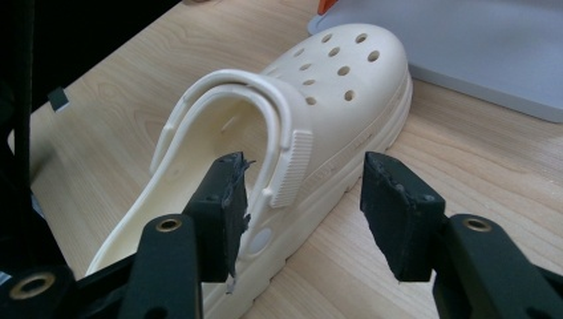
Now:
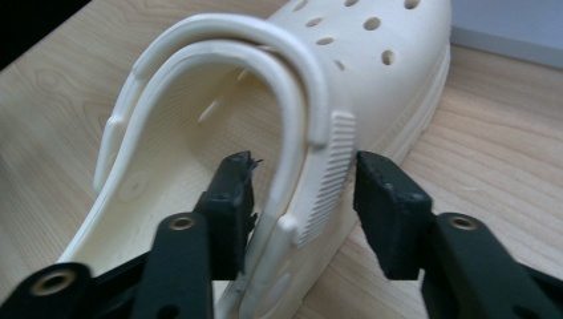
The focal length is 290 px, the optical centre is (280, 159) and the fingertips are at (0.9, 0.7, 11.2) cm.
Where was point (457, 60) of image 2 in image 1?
[424, 94]
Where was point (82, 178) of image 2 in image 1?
[131, 168]
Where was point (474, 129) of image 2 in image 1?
[428, 148]
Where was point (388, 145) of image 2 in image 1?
[354, 154]
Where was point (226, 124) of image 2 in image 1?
[241, 133]
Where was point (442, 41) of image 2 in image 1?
[395, 84]
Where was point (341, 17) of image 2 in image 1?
[324, 65]
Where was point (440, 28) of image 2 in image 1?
[391, 75]
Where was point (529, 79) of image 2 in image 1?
[475, 112]
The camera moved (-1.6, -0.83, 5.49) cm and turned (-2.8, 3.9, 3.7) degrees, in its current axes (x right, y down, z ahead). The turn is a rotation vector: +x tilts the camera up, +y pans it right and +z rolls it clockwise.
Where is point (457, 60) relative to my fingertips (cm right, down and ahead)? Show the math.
In image 1: (424, 94)
Lens distortion: small
Without the rotation = (424, 94) rotated by (2.8, -3.9, -3.7) degrees = (397, 73)
Disparity in x = 397 − 457 = -60 px
Pixels from centre = 397 − 280 = 117 px
Depth = (focal length × move right − pixels from centre × move ahead) ÷ disparity = (290 × (-1.6) − 117 × 5.49) ÷ (-60) = (-464 − 642.33) ÷ (-60) = -1106.33 ÷ (-60) = 18.4 cm
Right of the camera = (x − centre x) × depth ÷ focal length = (457 − 280) × 18.4 ÷ 290 = 11.2 cm
Down from the camera = (y − centre y) × depth ÷ focal length = (60 − 159) × 18.4 ÷ 290 = -6.3 cm
From the fingertips = (right, down, depth) − fingertips = (11.2, -6.3, 18.4) − (0.9, 0.7, 11.2) = (10.3, -7.0, 7.2) cm
If I closed now, would that point be between the fingertips? no
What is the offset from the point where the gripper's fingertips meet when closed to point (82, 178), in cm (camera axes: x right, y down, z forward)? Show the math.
In image 1: (131, 168)
Lens distortion: small
Without the rotation = (131, 168) rotated by (2.8, -3.9, -3.7) degrees = (106, 165)
Disparity in x = 106 − 82 = 24 px
Pixels from centre = 106 − 280 = -174 px
Depth = (focal length × move right − pixels from centre × move ahead) ÷ disparity = (290 × (-1.6) − (-174) × 5.49) ÷ 24 = (-464 − (-955.26)) ÷ 24 = 491.26 ÷ 24 = 20.5 cm
Right of the camera ≈ -14.2 cm
Down from the camera ≈ 1.4 cm
From the fingertips = (right, down, depth) − fingertips = (-14.2, 1.4, 20.5) − (0.9, 0.7, 11.2) = (-15.1, 0.7, 9.3) cm
If I closed now, would that point be between the fingertips? no
